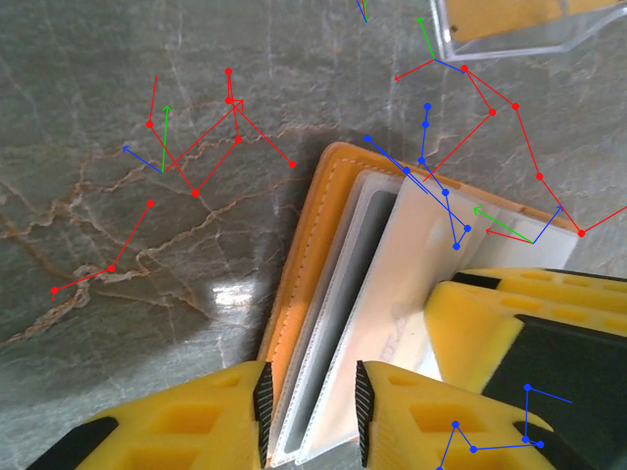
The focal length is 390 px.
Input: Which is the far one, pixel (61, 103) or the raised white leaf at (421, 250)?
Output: the raised white leaf at (421, 250)
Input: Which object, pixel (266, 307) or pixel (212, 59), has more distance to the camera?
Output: pixel (266, 307)
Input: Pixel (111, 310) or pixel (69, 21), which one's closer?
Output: pixel (69, 21)
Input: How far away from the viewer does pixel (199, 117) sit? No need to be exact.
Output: around 8cm
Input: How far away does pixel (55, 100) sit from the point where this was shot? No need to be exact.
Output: around 7cm
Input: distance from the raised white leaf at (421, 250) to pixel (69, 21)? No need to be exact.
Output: around 10cm
